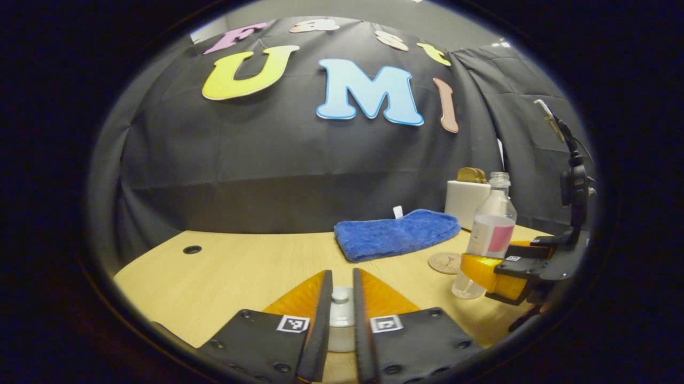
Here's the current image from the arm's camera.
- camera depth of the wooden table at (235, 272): 10.0 inches
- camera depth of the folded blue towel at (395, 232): 16.5 inches
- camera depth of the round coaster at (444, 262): 11.1 inches
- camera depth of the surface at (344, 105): 18.3 inches
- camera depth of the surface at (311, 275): 11.0 inches
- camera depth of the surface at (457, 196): 19.8 inches
